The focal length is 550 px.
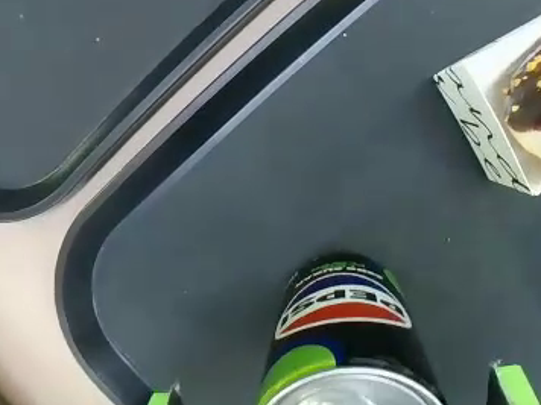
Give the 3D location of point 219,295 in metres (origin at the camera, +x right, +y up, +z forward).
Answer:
(-0.023, -0.041, 0.239)

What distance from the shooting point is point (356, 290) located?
0.171 meters

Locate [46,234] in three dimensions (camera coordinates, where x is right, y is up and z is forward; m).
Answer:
(-0.106, -0.014, 0.246)

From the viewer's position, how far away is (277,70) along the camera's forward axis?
22.3 centimetres

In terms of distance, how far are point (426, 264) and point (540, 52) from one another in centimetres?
10.4

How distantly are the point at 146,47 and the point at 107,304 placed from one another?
0.384 ft

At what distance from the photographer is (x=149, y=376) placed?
24.8cm

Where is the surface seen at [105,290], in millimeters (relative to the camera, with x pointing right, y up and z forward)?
(-77, -40, 244)

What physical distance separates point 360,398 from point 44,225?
18.2 centimetres

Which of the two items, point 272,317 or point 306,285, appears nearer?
point 306,285

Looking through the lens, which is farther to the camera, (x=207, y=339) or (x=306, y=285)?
(x=207, y=339)

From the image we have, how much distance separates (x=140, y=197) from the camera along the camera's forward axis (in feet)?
0.774

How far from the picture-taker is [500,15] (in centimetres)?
21.0

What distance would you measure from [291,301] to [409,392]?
84 millimetres

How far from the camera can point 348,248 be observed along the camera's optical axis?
0.231 meters

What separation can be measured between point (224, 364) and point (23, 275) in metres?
0.108

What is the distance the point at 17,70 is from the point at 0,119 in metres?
0.024

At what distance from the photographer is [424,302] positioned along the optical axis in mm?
232

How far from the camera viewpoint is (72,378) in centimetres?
25.6

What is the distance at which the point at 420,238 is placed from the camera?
8.96 inches
